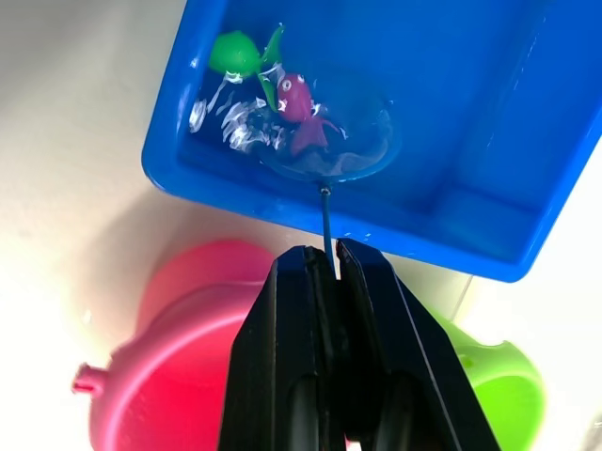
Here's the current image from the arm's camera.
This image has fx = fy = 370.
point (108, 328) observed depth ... 22.0 cm
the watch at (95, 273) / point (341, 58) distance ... Not in this picture
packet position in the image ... Not in the image
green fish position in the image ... (236, 52)
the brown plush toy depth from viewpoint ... Not in view
